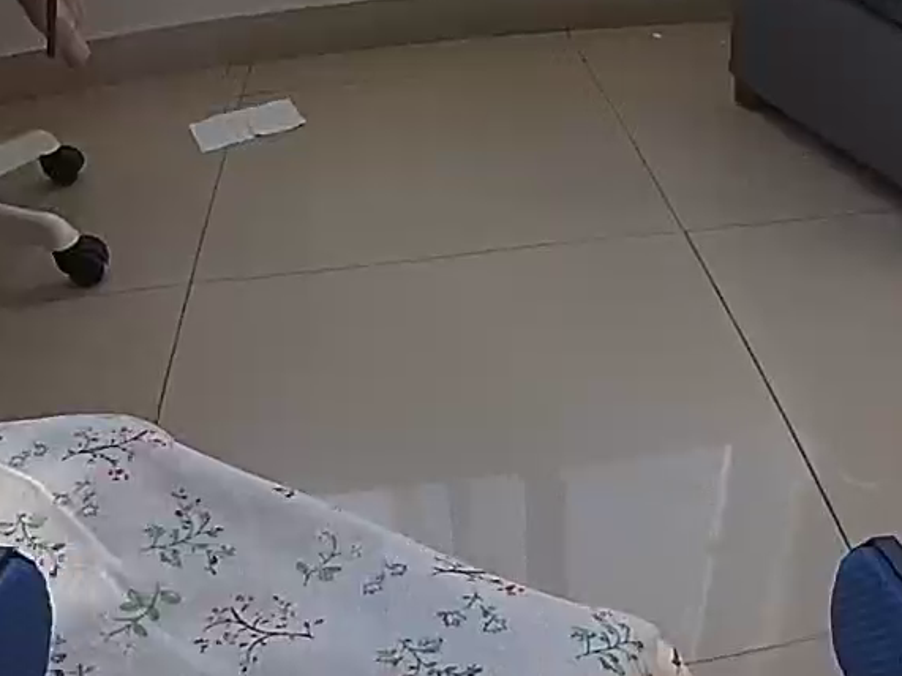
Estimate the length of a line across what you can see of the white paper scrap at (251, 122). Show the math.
Physical size ≈ 16.8 cm
Edge pixels: (196, 138), (298, 110)
Size in the image = sqrt((298 - 196)^2 + (138 - 110)^2) = 106 px
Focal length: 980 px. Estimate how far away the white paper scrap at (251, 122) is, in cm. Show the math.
Depth = focal length * physical size / size in the image = 980 * 16.8 / 106 = 155.3 cm
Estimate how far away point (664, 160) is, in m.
1.29
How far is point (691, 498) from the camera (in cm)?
78.3
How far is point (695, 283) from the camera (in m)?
1.04
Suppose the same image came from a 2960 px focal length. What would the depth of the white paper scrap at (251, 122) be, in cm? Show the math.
Depth = focal length * physical size / size in the image = 2960 * 16.8 / 106 = 469.1 cm
